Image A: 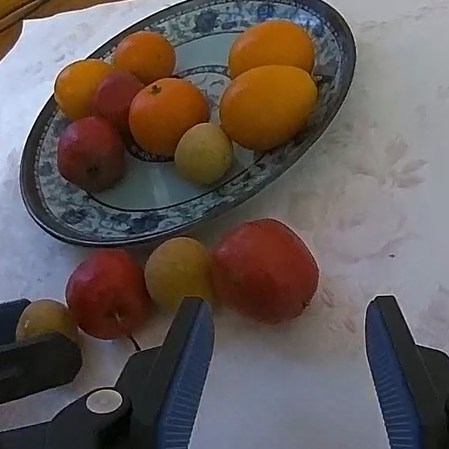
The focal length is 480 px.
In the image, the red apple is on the left.
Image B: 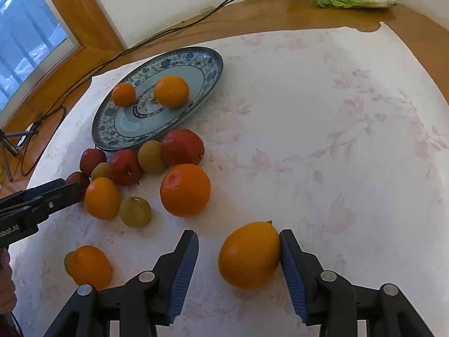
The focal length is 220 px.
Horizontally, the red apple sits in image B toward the left.
